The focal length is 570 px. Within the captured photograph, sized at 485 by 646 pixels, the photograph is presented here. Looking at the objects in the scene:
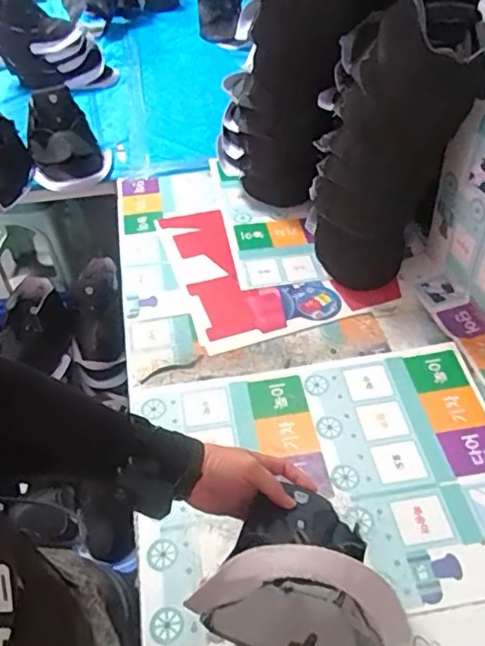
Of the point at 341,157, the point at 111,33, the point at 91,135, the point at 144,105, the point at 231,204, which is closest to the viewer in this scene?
the point at 341,157

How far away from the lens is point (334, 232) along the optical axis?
109.7cm

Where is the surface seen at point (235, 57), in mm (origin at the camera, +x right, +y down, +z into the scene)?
(-23, -882, 1890)

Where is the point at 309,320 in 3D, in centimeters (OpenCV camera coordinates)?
(12.2, -0.4, 102.6)

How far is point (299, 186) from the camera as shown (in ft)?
3.639

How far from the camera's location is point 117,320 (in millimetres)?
1455

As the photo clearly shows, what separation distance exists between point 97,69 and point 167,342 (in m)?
1.069

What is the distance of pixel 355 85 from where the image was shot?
0.871m

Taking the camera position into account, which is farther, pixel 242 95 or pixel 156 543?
pixel 242 95

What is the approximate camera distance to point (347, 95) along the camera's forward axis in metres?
0.899

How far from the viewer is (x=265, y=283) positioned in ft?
3.635

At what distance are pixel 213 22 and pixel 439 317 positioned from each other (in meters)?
1.405

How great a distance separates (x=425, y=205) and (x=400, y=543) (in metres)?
0.615

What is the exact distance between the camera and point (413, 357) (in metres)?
0.944

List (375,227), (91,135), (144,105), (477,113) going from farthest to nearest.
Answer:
(144,105)
(91,135)
(375,227)
(477,113)

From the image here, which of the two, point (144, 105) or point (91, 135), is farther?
point (144, 105)

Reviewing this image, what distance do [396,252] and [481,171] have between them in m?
0.274

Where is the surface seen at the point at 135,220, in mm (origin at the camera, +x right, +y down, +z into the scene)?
(-235, -226, 1255)

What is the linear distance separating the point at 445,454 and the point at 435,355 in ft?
0.590

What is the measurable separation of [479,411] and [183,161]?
91.1 cm

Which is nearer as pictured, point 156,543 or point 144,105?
point 156,543

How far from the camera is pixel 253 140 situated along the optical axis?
114.8 cm

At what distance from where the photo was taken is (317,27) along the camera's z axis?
0.913 metres
